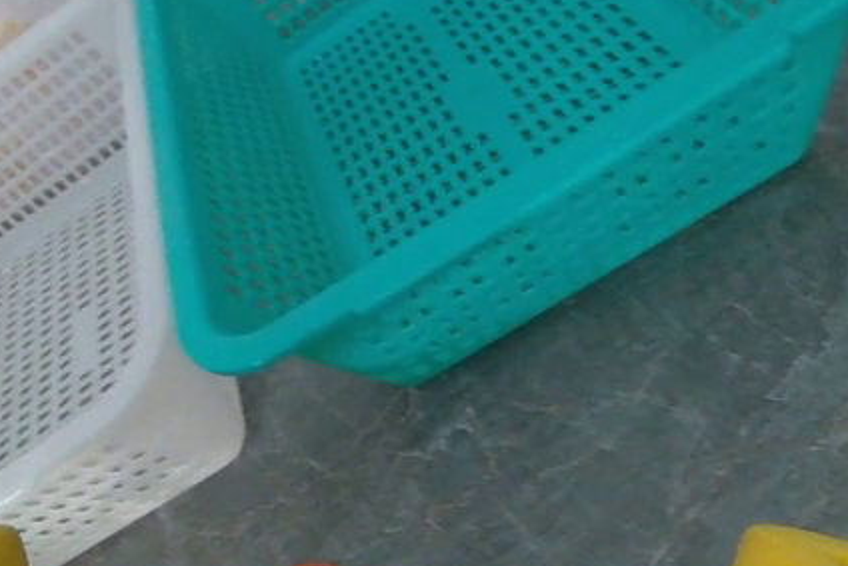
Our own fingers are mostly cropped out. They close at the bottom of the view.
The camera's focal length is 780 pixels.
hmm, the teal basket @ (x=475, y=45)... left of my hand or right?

Right.

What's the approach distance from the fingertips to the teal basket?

374 mm.

